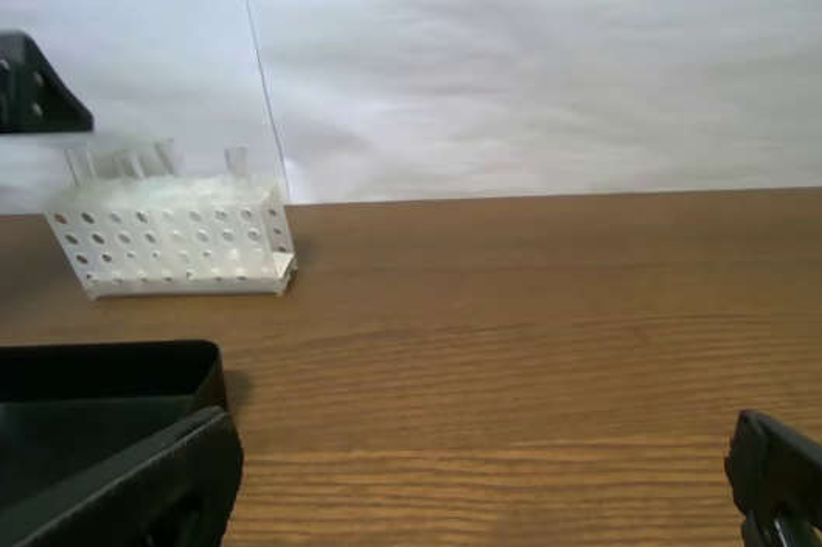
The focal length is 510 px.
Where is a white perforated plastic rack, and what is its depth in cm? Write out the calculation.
Pixel: (168, 233)
Edge pixels: (50, 222), (285, 216)
Size in pixels = √((285 − 50)² + (222 − 216)²) = 235 px
Actual size ≈ 18.8 cm
Distance from the camera = focal length × actual size ÷ size in pixels = 510 × 18.8 ÷ 235 = 40.8 cm
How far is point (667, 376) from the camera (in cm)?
35.6
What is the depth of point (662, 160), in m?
0.617
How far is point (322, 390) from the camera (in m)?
0.349
